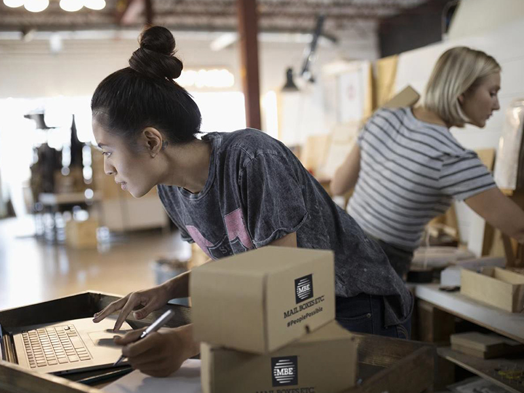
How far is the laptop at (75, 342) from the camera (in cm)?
120.3
